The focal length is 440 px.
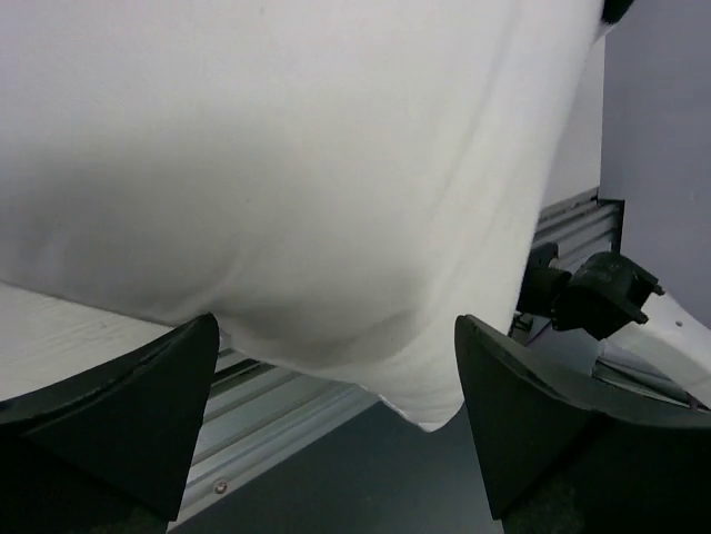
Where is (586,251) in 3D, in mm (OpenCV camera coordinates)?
(376, -32, 701)

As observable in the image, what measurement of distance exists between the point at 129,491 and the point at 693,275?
817mm

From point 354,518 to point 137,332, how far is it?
12.49 inches

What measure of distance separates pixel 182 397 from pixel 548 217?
23.82 inches

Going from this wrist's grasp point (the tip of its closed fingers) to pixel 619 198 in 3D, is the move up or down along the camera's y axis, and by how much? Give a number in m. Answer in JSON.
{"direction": "up", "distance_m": 0.141}

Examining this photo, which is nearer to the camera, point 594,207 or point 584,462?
point 584,462

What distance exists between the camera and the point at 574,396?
78 millimetres

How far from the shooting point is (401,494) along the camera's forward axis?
500mm

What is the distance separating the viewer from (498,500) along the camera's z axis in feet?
0.353

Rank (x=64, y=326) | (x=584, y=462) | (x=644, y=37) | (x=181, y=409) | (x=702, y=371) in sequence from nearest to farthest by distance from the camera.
(x=584, y=462)
(x=181, y=409)
(x=64, y=326)
(x=702, y=371)
(x=644, y=37)

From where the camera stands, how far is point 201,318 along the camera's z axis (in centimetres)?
13.7

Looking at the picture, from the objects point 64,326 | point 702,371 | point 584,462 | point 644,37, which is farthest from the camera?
point 644,37

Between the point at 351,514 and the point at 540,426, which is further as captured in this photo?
the point at 351,514

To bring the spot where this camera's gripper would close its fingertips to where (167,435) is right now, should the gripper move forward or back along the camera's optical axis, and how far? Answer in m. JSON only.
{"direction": "back", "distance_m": 0.041}

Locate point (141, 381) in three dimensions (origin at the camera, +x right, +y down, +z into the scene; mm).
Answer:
(-47, 24, 96)

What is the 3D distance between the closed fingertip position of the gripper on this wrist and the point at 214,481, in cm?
27.2

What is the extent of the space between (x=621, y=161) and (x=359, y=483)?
2.134 ft

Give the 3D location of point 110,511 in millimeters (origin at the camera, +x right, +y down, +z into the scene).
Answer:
(-47, 46, 84)

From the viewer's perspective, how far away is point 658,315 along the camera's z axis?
434 mm

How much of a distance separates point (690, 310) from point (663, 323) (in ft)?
1.097

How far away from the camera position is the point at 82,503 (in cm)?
7.6

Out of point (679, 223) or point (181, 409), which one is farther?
point (679, 223)

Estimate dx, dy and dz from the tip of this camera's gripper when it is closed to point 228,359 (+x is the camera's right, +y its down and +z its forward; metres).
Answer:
(-0.092, 0.051, 0.191)

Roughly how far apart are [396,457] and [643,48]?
686 mm

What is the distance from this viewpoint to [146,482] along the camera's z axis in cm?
9.7

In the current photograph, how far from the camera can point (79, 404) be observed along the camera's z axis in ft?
0.250

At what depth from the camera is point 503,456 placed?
0.103 m
